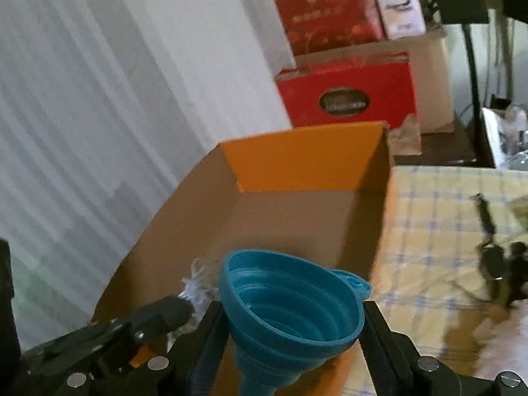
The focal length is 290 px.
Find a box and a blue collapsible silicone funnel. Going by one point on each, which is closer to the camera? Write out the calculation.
Box: at (306, 192), depth ≈ 39.5 cm
Blue collapsible silicone funnel: at (293, 313), depth ≈ 13.2 cm
Depths: 13.2 < 39.5
Closer to the camera: blue collapsible silicone funnel
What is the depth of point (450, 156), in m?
0.611
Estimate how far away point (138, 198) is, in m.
0.454
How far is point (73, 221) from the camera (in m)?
0.378
